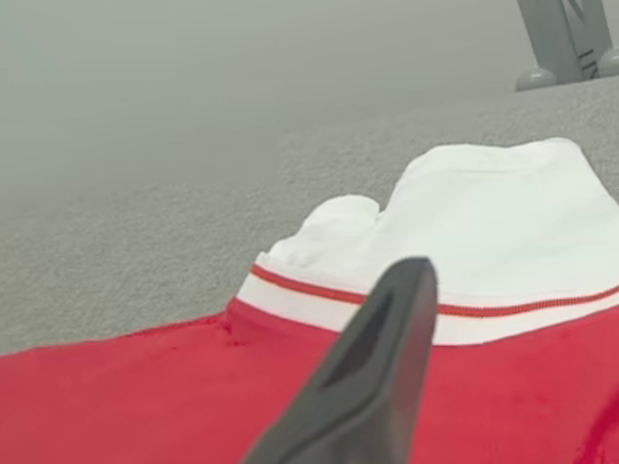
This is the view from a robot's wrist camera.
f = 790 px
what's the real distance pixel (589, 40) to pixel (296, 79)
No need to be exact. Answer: Around 272 mm, point to point.
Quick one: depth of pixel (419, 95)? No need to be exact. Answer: Approximately 723 mm.
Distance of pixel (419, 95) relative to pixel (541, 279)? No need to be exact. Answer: About 500 mm apart.
